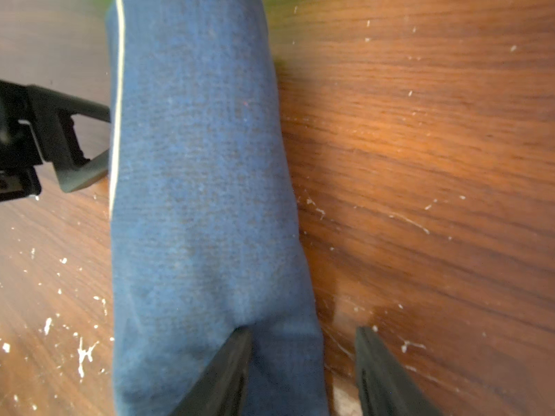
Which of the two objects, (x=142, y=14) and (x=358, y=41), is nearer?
(x=142, y=14)

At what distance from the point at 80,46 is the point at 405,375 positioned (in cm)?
33.3

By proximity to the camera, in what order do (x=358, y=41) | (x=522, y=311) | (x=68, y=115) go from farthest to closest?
(x=68, y=115) → (x=358, y=41) → (x=522, y=311)

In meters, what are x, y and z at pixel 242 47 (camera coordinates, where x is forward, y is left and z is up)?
(0.088, 0.013, 0.056)

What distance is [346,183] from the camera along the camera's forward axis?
0.110 metres

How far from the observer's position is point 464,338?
0.086 meters

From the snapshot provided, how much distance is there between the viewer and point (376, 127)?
10.7 centimetres

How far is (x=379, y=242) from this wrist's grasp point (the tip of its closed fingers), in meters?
0.056

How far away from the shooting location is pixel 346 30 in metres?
0.116

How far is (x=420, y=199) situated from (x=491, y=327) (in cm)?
5.0

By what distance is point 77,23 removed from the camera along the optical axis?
0.765ft

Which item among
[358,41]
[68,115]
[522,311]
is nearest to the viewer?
[522,311]

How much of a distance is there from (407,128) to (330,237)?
0.057 metres

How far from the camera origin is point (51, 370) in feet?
0.671

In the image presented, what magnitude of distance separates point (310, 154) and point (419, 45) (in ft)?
0.212

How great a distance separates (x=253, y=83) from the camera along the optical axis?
89 mm

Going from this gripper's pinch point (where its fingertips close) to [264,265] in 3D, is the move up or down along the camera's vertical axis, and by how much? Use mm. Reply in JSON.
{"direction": "up", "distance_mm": 30}

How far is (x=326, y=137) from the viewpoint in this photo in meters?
0.116

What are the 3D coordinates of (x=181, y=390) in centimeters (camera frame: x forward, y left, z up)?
(9.0, 3.6, -6.5)

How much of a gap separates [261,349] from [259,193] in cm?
5.7

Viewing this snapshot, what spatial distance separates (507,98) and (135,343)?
0.554 ft

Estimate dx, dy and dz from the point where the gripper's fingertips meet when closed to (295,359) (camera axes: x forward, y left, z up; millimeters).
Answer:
(0, -4, -7)

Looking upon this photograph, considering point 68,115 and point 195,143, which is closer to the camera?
point 195,143

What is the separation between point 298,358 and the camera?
0.095 metres

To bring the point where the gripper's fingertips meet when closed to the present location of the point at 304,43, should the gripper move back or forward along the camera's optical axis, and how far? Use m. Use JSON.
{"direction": "forward", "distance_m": 0.031}

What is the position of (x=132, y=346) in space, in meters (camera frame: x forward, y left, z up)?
(0.092, 0.056, -0.050)

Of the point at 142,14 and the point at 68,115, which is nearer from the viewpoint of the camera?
the point at 142,14
